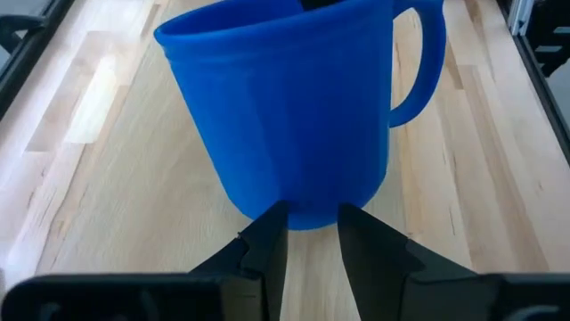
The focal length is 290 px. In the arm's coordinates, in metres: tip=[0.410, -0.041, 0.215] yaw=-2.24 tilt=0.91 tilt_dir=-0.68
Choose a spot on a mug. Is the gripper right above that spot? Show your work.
Mug: at (281, 67)
Going straight down, the gripper lands at: (310, 230)
Gap right in the image ≈ -0.012 m
Gap up in the image ≈ 0.029 m
Image right, in the arm's axes = (cos(yaw), sin(yaw)) = (cos(-2.24), sin(-2.24)) = (-0.620, -0.784)
Image up, in the arm's axes = (-sin(yaw), cos(yaw)) = (0.784, -0.620)
Move = gap right × image right + gap up × image up = -0.012 × (-0.620, -0.784) + 0.029 × (0.784, -0.620) = (0.030, -0.009) m
Target = tip + move = (0.410, -0.041) + (0.030, -0.009) = (0.440, -0.050) m
Distance to move = √(0.030² + (-0.009)²) = 0.031 m
Lined up (within 0.02 m)? 0.031 ≥ 0.02, so no
